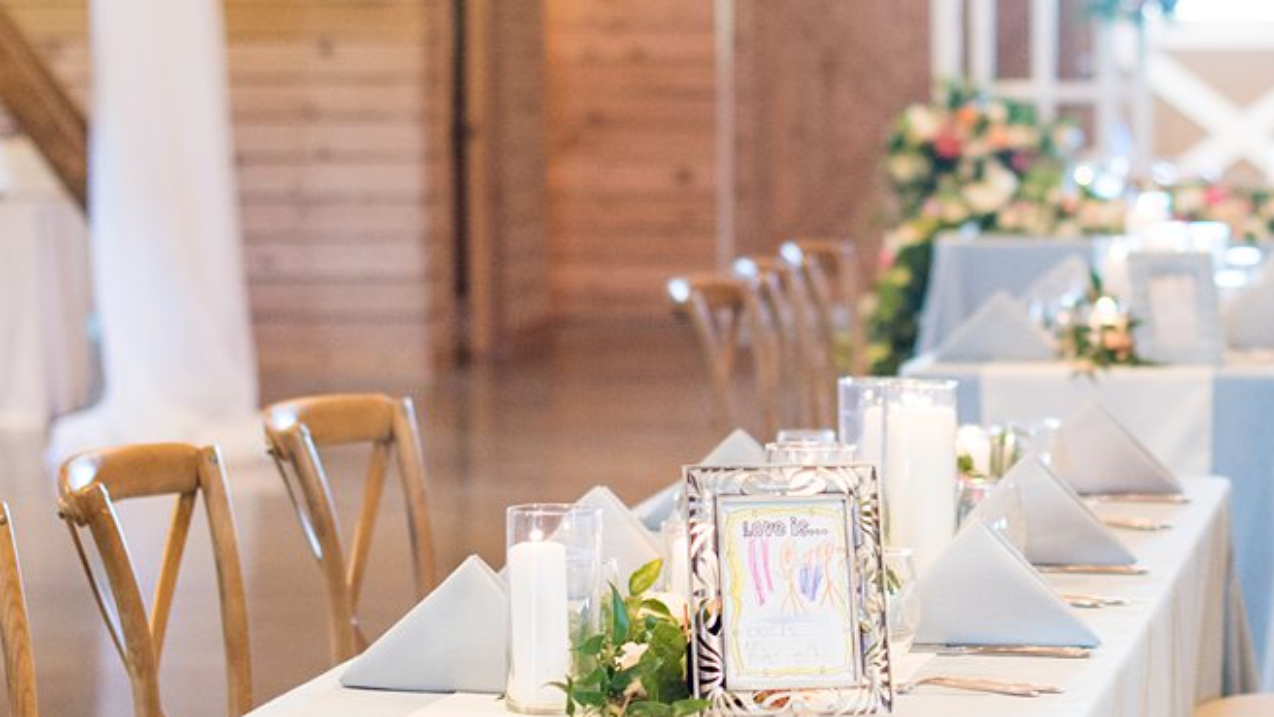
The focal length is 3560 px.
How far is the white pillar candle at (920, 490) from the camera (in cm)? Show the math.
Opposite edges: (921, 381), (920, 577)
True span ~ 21.3 cm
Span in pixels = sqrt((921 - 920)**2 + (577 - 381)**2) = 196 px
Depth = focal length * true span / span in pixels = 3560 * 21.3 / 196 = 386.9 cm
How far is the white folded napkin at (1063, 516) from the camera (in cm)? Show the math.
Opposite edges: (1017, 460), (1127, 570)
True span ~ 17.9 cm
Span in pixels = sqrt((1127 - 1017)**2 + (570 - 460)**2) = 156 px
Depth = focal length * true span / span in pixels = 3560 * 17.9 / 156 = 408.5 cm
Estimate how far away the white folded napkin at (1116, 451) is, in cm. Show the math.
Opposite edges: (1079, 396), (1178, 497)
True span ~ 18.8 cm
Span in pixels = sqrt((1178 - 1079)**2 + (497 - 396)**2) = 141 px
Depth = focal length * true span / span in pixels = 3560 * 18.8 / 141 = 474.7 cm
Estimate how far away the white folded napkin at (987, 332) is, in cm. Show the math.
Opposite edges: (933, 350), (1054, 346)
True span ~ 22.3 cm
Span in pixels = sqrt((1054 - 933)**2 + (350 - 346)**2) = 121 px
Depth = focal length * true span / span in pixels = 3560 * 22.3 / 121 = 656.1 cm
